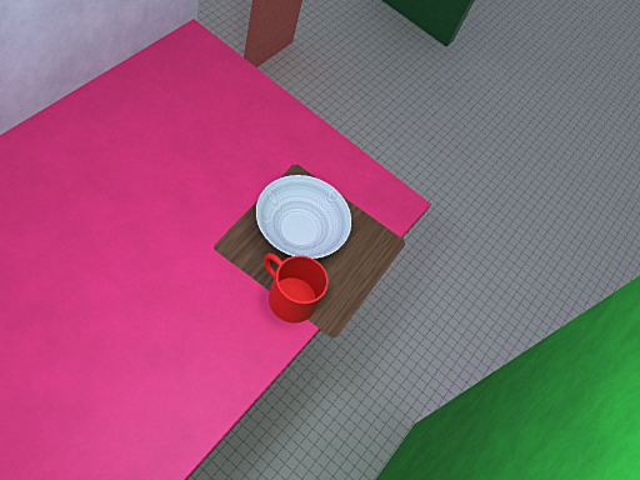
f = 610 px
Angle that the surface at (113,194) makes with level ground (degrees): 0
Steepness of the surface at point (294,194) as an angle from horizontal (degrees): 43
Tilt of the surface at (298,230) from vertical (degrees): 90
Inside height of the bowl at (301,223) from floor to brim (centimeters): 5.0
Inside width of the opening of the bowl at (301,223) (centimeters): 17.1
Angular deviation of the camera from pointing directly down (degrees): 32
